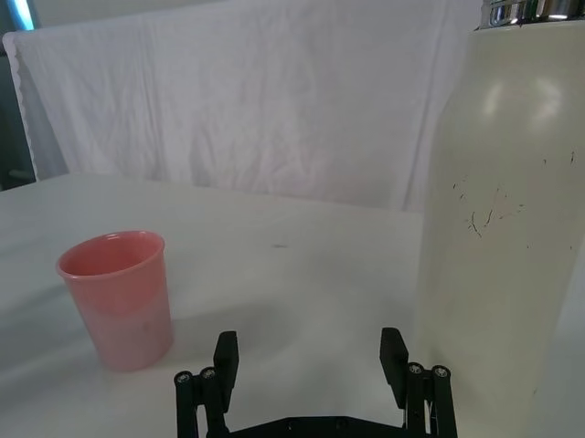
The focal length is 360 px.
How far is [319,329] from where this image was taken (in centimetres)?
28.9

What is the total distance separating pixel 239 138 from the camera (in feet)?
2.197

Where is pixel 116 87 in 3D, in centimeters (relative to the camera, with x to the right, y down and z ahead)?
(-37.9, -29.2, 75.5)

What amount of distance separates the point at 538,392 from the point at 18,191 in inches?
33.97

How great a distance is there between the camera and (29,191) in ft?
2.287

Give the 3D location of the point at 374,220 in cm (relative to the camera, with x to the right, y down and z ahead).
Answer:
(10.6, -0.6, 49.0)

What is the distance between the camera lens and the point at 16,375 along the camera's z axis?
25.4 centimetres

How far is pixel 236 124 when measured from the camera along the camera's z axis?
2.174 feet

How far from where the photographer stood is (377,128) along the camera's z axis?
549 millimetres

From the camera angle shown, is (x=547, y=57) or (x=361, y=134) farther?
(x=361, y=134)

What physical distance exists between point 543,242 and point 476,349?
0.191 ft

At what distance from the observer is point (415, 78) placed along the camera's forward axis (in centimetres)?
50.2

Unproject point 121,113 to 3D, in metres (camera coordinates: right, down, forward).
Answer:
(-0.380, -0.242, 0.776)

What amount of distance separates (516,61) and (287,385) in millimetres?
217

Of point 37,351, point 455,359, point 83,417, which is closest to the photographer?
point 455,359

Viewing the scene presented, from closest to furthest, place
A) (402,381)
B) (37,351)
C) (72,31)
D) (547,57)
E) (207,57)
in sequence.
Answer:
(547,57), (402,381), (37,351), (207,57), (72,31)

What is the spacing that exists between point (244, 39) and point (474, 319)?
1.916 ft

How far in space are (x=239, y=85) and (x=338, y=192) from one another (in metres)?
0.258

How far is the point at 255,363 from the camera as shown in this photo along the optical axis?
25.8cm

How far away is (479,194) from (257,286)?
0.248 meters

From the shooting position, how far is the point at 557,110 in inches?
4.86

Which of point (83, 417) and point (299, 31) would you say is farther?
point (299, 31)

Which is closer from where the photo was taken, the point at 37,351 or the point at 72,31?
the point at 37,351
